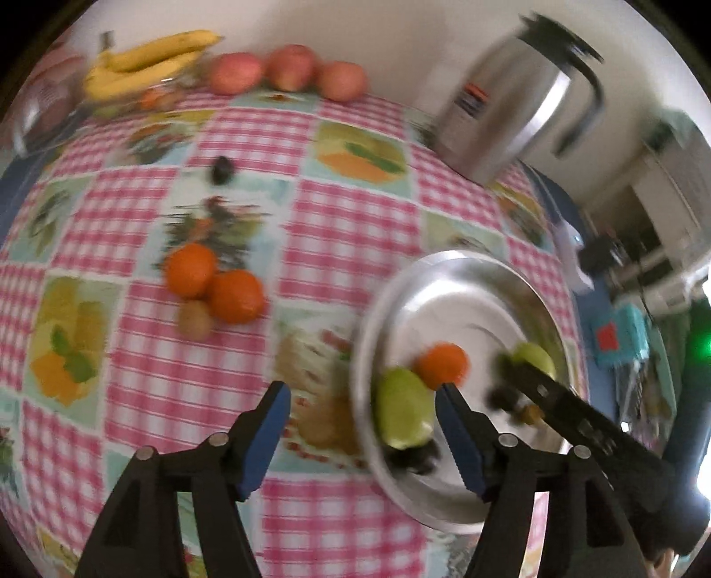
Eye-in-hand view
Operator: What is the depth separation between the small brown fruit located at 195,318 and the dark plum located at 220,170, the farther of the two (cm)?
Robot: 4.4
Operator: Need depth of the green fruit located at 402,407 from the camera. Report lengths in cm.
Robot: 15.6
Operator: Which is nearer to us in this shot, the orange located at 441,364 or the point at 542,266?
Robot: orange located at 441,364
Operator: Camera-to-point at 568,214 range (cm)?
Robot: 42.0
